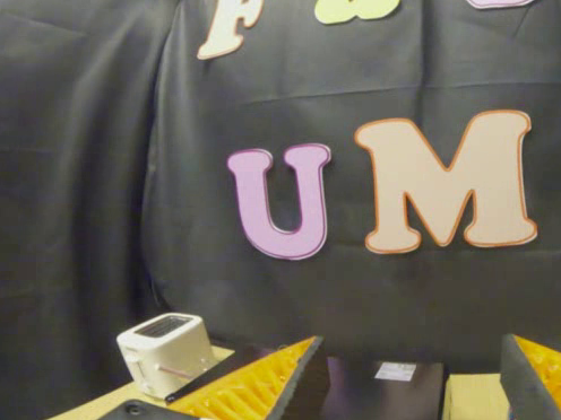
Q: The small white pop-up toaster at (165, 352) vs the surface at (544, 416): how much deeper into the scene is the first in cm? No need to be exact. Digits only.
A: 63
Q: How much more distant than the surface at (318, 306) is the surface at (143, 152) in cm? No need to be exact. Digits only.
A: 25
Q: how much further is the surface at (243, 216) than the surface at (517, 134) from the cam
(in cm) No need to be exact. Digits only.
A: 37
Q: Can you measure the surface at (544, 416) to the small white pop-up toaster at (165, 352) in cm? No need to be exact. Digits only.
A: 76
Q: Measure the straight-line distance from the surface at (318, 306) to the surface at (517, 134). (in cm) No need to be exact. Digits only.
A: 62
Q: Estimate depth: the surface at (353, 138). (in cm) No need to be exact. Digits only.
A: 76
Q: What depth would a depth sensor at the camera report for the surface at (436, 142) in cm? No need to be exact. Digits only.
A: 66
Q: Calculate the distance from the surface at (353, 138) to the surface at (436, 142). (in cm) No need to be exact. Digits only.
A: 18
